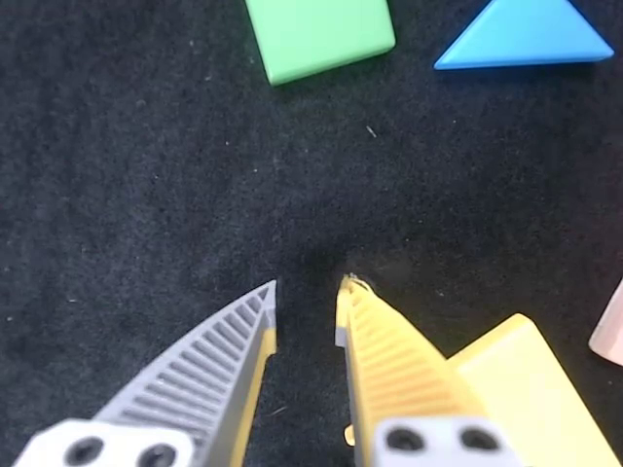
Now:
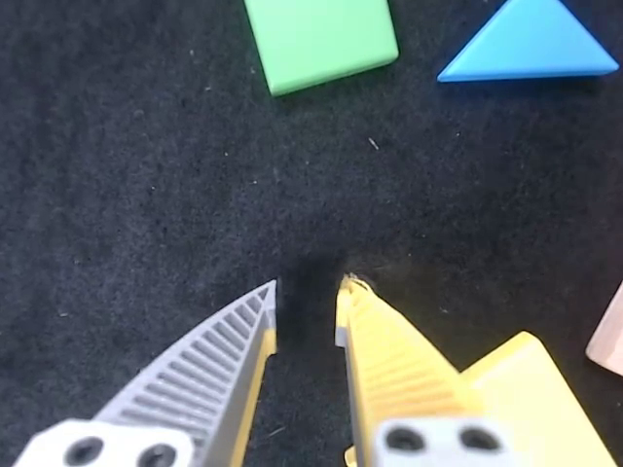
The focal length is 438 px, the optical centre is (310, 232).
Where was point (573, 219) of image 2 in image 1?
[568, 204]
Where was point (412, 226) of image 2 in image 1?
[409, 212]
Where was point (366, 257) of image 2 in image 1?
[364, 243]
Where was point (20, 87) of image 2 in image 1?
[24, 78]
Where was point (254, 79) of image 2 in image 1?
[253, 68]
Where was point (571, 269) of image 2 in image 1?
[565, 252]
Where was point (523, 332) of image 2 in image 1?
[517, 314]
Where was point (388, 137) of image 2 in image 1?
[386, 125]
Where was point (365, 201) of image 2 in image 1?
[363, 188]
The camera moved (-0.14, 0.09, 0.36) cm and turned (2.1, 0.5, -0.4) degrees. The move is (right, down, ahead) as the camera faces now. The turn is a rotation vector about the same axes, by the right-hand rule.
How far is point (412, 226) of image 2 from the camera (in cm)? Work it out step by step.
In image 1: (409, 212)
Lens distortion: small
With the camera's turn undone = (409, 212) rotated by (-2.1, -0.5, 0.4) degrees = (405, 229)
Disparity in x = 405 − 412 = -7 px, too small to triangulate
Depth by eye ≈ 13.8 cm
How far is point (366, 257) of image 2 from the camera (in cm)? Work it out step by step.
In image 1: (364, 243)
Lens distortion: small
With the camera's turn undone = (364, 243) rotated by (-2.1, -0.5, 0.4) degrees = (360, 259)
Disparity in x = 360 − 366 = -6 px, too small to triangulate
Depth by eye ≈ 14.0 cm
